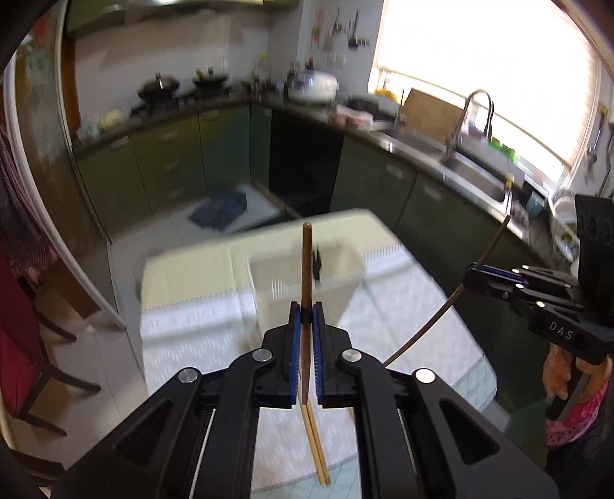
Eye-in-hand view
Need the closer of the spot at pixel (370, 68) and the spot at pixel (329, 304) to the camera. The spot at pixel (329, 304)
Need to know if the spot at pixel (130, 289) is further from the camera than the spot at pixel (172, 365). Yes
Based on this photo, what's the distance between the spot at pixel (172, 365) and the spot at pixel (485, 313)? About 110.1 centimetres
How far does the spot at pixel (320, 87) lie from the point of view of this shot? About 122.6 centimetres
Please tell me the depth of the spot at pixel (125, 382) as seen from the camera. About 77.2 centimetres
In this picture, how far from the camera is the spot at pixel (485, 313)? About 77.6 centimetres
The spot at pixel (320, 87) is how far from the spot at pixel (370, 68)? About 40.7 centimetres
